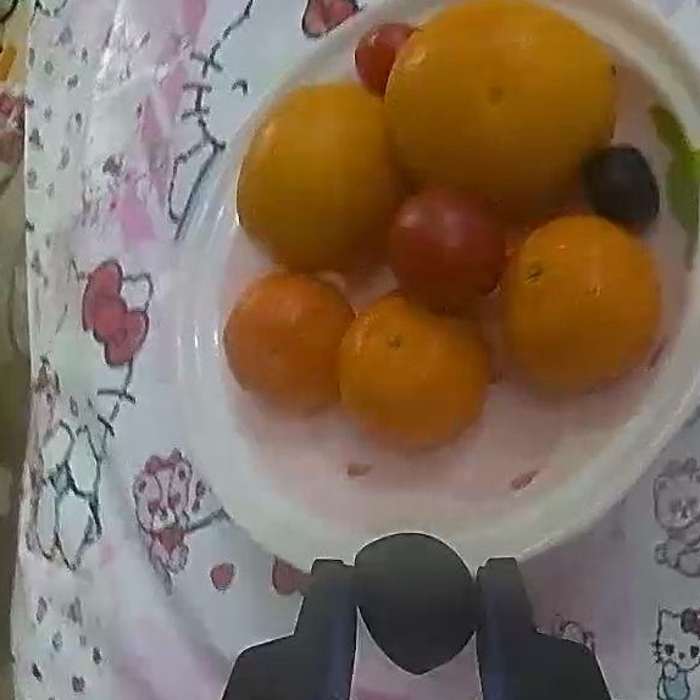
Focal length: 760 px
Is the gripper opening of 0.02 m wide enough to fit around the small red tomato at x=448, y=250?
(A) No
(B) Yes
A
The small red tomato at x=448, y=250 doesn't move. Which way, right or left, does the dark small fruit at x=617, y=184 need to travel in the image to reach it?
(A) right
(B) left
B
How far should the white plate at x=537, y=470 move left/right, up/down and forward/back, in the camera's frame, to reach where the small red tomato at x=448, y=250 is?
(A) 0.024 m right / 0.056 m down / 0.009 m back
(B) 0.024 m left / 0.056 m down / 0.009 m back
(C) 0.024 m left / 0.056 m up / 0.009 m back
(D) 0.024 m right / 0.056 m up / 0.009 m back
C
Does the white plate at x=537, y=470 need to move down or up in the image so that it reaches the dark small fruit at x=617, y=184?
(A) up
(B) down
A
